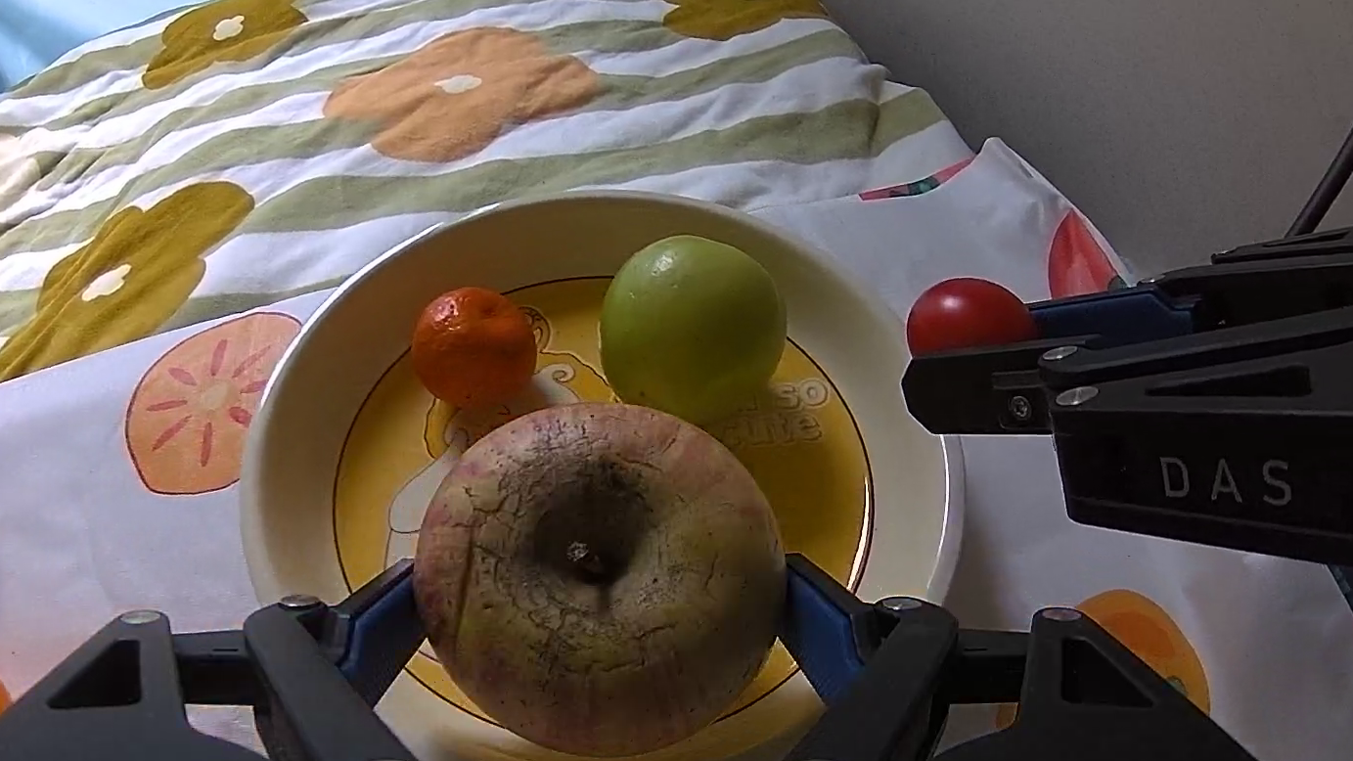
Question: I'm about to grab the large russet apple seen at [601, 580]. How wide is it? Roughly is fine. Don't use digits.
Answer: Sixty-four millimetres

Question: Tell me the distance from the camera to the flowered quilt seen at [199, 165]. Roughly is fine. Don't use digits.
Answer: Six hundred thirty-four millimetres

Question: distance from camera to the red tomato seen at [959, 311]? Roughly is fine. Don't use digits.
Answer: One hundred fifty-two millimetres

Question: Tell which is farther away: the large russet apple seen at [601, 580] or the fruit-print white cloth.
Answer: The fruit-print white cloth

